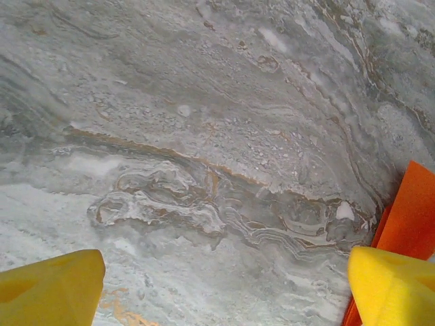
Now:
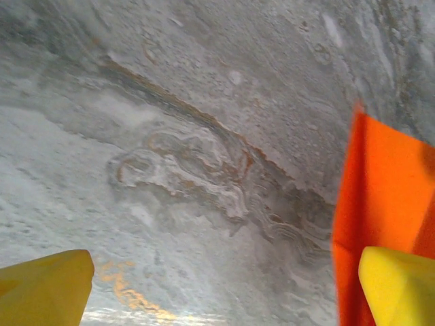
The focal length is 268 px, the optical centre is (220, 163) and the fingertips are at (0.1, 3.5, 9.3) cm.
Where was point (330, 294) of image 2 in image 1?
[338, 289]
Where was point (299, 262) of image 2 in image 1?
[292, 262]
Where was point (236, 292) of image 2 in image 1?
[230, 300]
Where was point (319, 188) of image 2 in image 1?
[296, 187]
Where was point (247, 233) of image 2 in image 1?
[229, 245]
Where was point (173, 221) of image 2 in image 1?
[154, 246]
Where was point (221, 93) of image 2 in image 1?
[174, 127]
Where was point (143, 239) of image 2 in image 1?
[131, 266]
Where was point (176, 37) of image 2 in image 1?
[123, 93]
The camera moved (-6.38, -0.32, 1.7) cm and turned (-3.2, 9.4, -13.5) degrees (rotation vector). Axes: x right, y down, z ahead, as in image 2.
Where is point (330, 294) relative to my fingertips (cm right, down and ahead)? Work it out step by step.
Match in image 1: (338, 289)
Lens distortion: small
Corrected for the turn = (338, 289) rotated by (3.2, -9.4, 13.5) degrees = (259, 283)
Disparity in x = 259 − 330 = -71 px
Pixels from centre = 259 − 220 = 39 px
Depth = (focal length × move right − pixels from centre × move ahead) / disparity = (268 × (-6.38) − 39 × 1.7) / (-71) = (-1709.84 − 66.3) / (-71) = -1776.14 / (-71) = 25.0 cm
Right of the camera ≈ 10.4 cm
Down from the camera ≈ 12.5 cm
From the fingertips = (right, down, depth) − fingertips = (10.4, 12.5, 25.0) − (0.1, 3.5, 9.3) = (10.3, 9.0, 15.7) cm
Between the fingers? no
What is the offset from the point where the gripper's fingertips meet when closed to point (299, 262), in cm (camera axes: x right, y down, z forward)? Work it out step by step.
Match in image 1: (292, 262)
Lens distortion: small
Corrected for the turn = (292, 262) rotated by (3.2, -9.4, 13.5) degrees = (224, 252)
Disparity in x = 224 − 299 = -75 px
Pixels from centre = 224 − 220 = 4 px
Depth = (focal length × move right − pixels from centre × move ahead) / disparity = (268 × (-6.38) − 4 × 1.7) / (-75) = (-1709.84 − 6.8) / (-75) = -1716.64 / (-75) = 22.9 cm
Right of the camera = (x − centre x) × depth / focal length = (299 − 220) × 22.9 / 268 = 6.8 cm
Down from the camera = (y − centre y) × depth / focal length = (262 − 163) × 22.9 / 268 = 8.5 cm
From the fingertips = (right, down, depth) − fingertips = (6.8, 8.5, 22.9) − (0.1, 3.5, 9.3) = (6.7, 5.0, 13.6) cm
Between the fingers? no
